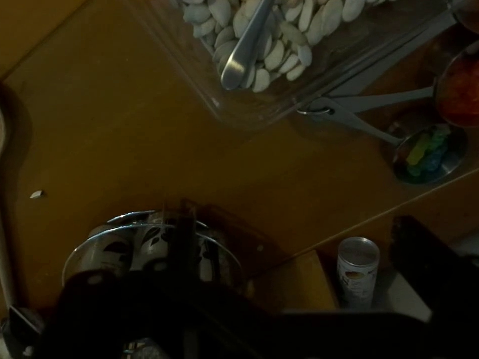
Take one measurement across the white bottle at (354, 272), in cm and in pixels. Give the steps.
Physical span ≈ 3.9 cm
Opposite edges: (336, 271), (377, 274)
Span in pixels = √((377 − 336)² + (274 − 271)²) = 41 px
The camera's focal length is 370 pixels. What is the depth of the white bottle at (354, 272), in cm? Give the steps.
Depth = focal length × physical span / span in pixels = 370 × 3.9 / 41 = 35.2 cm
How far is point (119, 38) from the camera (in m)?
0.259
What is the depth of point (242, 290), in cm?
41.2
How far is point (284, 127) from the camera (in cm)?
30.9
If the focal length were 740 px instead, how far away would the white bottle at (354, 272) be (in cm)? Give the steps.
Depth = focal length × physical span / span in pixels = 740 × 3.9 / 41 = 70.4 cm
